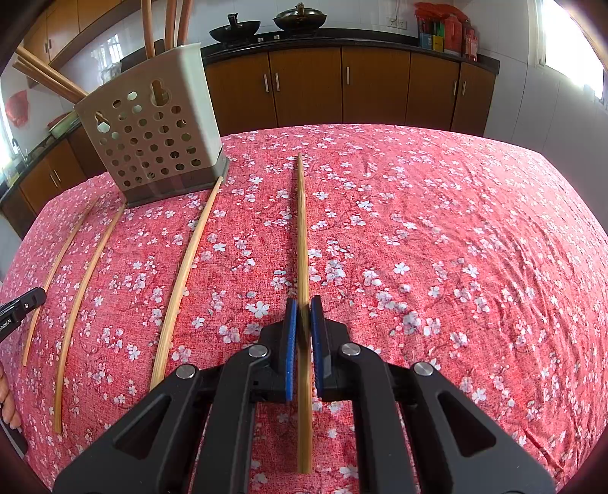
(1) Pixel 313,102 nearer to the lens than pixel 459,193? (Y/N)
Solution: N.
(2) quick check: pixel 308,278 or pixel 346,92 closer to cam?
Solution: Pixel 308,278.
(3) Of pixel 358,100 and pixel 218,282, which one is farther from the camera?
Solution: Pixel 358,100.
(4) depth from camera for pixel 225,129
Solution: 118.2cm.
